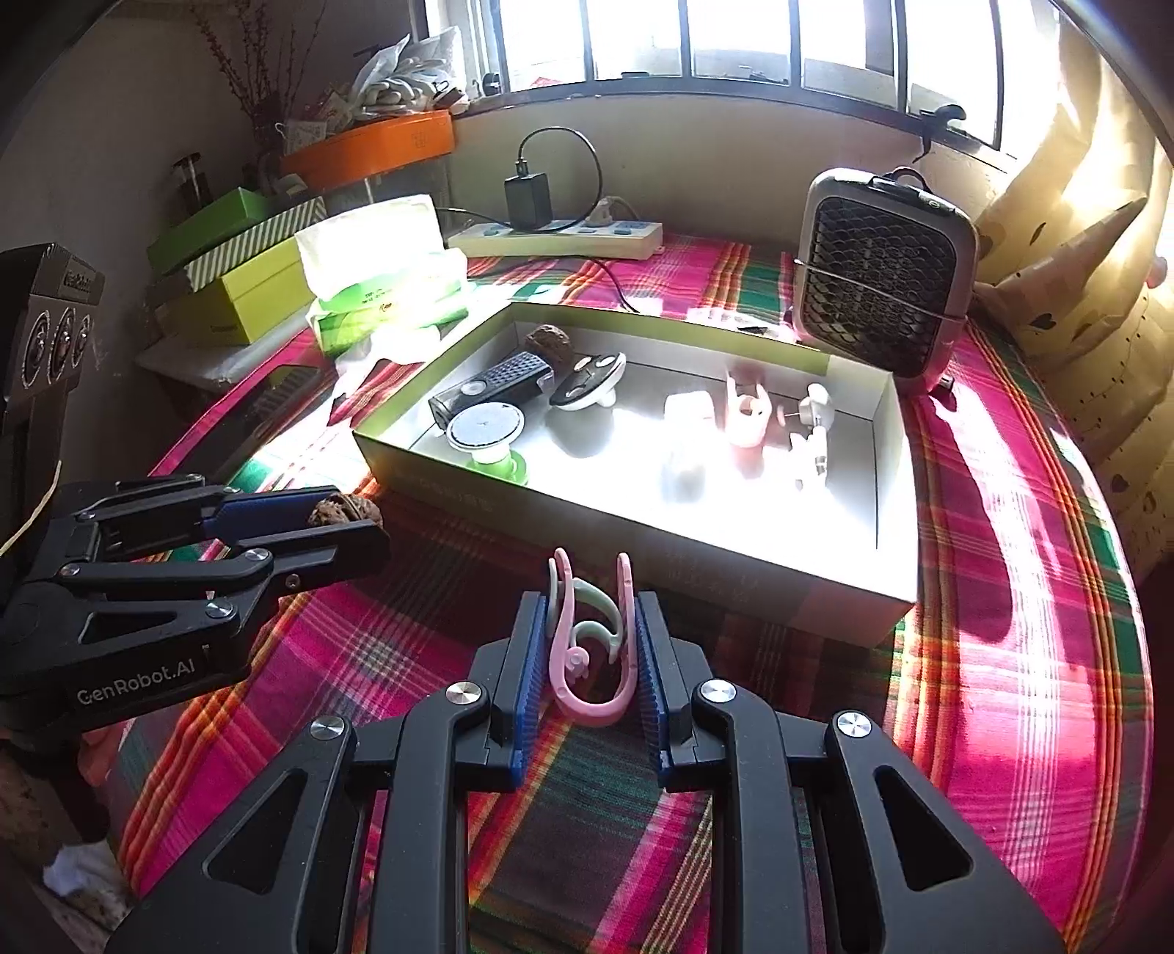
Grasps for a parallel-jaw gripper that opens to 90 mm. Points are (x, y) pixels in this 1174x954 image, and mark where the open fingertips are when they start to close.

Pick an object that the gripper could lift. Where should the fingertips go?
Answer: [[650, 436], [721, 437]]

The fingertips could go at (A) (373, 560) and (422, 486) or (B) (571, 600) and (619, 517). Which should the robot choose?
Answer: B

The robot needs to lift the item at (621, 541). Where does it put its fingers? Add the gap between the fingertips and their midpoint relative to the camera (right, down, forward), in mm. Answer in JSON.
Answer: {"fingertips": [[849, 484], [917, 508]], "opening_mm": 38, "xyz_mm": [140, 2, 176]}

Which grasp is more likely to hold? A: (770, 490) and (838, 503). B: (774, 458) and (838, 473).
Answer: B

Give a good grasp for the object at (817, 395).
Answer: [[759, 443], [841, 420]]

